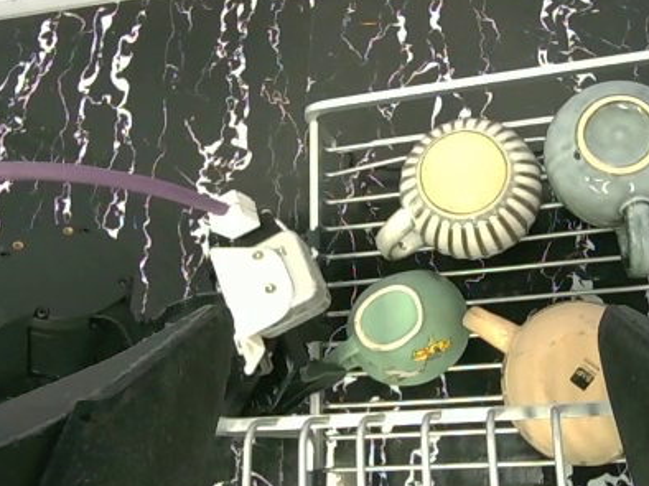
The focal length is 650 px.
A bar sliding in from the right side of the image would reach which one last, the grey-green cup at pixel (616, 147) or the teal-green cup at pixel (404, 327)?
The teal-green cup
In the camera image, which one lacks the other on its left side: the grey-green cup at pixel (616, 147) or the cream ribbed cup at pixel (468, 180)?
The cream ribbed cup
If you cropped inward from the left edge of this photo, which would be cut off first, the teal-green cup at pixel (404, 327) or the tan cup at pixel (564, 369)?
The teal-green cup
